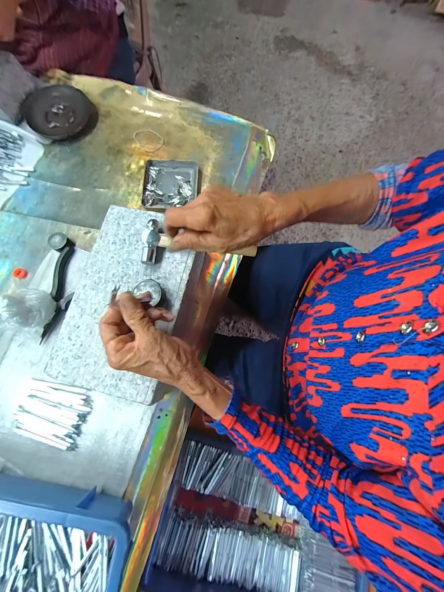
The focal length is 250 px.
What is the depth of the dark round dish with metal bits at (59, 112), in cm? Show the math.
Edges: (20, 113), (98, 113)
Real size: about 15.5 cm
Size in pixels = 98 - 20 = 78 px
Distance = focal length * real size / size in pixels = 250 * 15.5 / 78 = 49.7 cm
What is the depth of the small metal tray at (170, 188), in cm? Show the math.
Edges: (142, 185), (198, 185)
Real size: about 10.0 cm
Size in pixels = 198 - 142 = 56 px
Distance = focal length * real size / size in pixels = 250 * 10.0 / 56 = 44.6 cm
